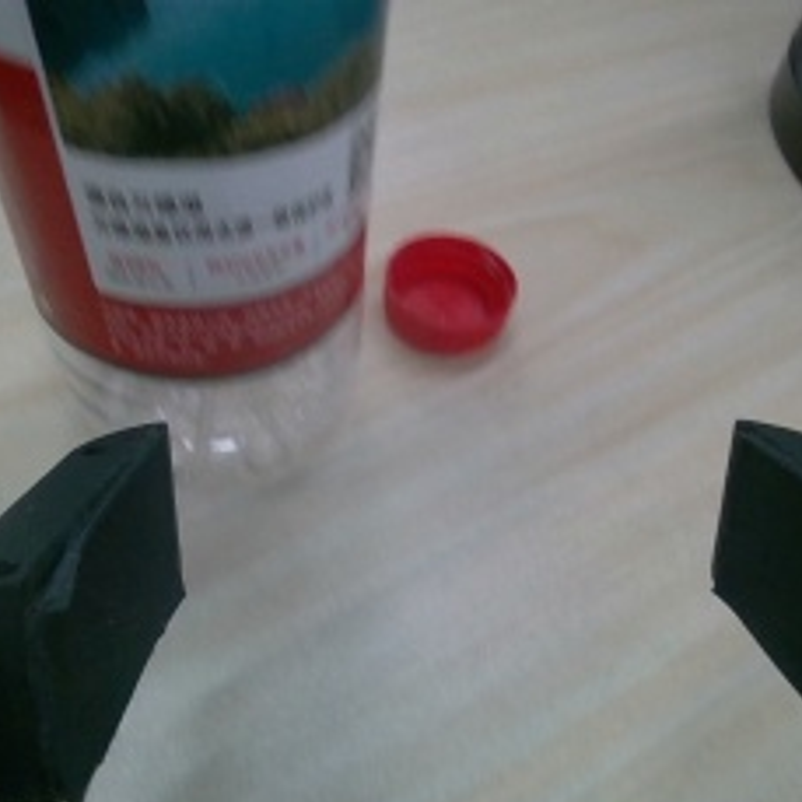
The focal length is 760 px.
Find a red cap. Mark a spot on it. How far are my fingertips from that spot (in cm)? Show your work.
Where the fingertips would meet: pixel (440, 471), depth: about 11.4 cm
Red cap: pixel (450, 281), depth: about 19.9 cm
Ahead = object depth - fingertip depth = 19.9 - 11.4 = 8.5 cm
Right of the fingertips: about 1.0 cm
Down from the fingertips: about -4.4 cm
Total distance = sqrt(ahead^2 + right^2 + down^2) = sqrt(8.5^2 + 1.0^2 + (-4.4)^2) = 9.6 cm
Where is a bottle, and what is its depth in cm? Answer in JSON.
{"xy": [176, 113], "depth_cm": 9.1}
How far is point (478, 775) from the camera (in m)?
0.134
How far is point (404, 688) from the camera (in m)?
0.141
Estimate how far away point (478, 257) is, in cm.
19.8
